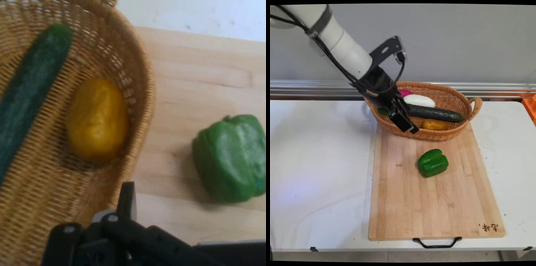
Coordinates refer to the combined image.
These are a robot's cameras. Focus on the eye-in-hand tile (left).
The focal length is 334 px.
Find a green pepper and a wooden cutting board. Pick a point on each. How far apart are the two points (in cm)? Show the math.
Green pepper: pixel (234, 158), depth ≈ 31.8 cm
Wooden cutting board: pixel (219, 72), depth ≈ 41.6 cm
Gap across the image ≈ 9.9 cm
Depth gap = 41.6 − 31.8 = 9.8 cm
Straight-line distance = √(gap across the image² + depth gap²) = √(9.9² + 9.8²) = 13.9 cm
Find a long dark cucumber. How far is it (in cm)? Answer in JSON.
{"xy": [18, 111], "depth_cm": 33.7}
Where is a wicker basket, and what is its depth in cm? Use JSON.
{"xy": [143, 83], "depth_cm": 32.7}
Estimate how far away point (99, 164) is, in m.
0.35
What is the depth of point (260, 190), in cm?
32.7
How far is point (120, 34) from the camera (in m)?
0.36
